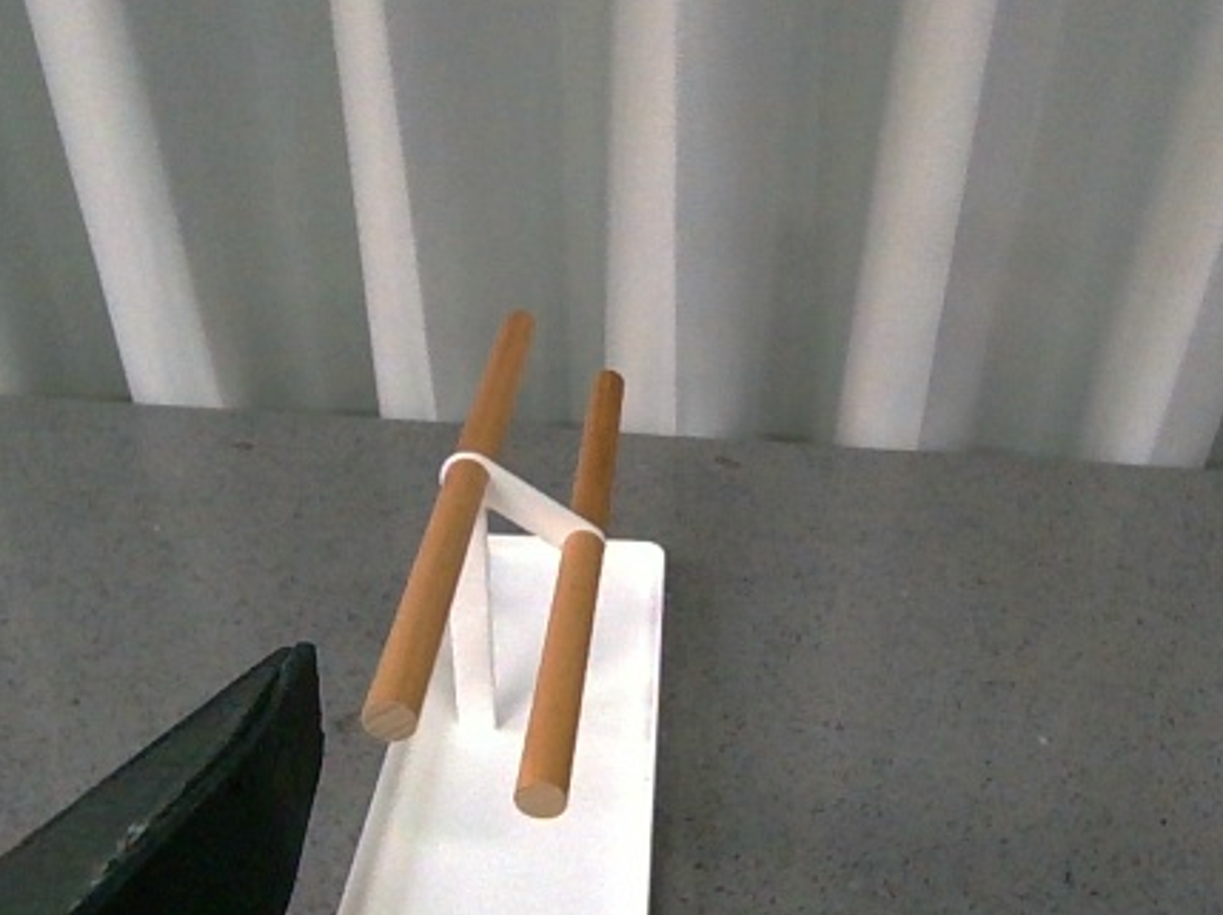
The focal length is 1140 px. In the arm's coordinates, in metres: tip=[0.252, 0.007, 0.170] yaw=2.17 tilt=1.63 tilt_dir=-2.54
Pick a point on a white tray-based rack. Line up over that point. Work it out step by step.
White tray-based rack: pixel (508, 850)
Where the gripper would land: below the image
Gap right in the image ≈ -0.063 m
Gap up in the image ≈ 0.237 m
Image right, in the arm's axes = (cos(yaw), sin(yaw)) = (cos(2.17), sin(2.17)) = (-0.564, 0.826)
Image up, in the arm's axes = (-sin(yaw), cos(yaw)) = (-0.826, -0.564)
Move = gap right × image right + gap up × image up = -0.063 × (-0.564, 0.826) + 0.237 × (-0.826, -0.564) = (-0.160, -0.186) m
Target = tip + move = (0.252, 0.007) + (-0.160, -0.186) = (0.092, -0.179) m
Length of the move = √((-0.160)² + (-0.186)²) = 0.245 m
Lined up before the move (within 0.02 m)? 0.245 ≥ 0.02, so no
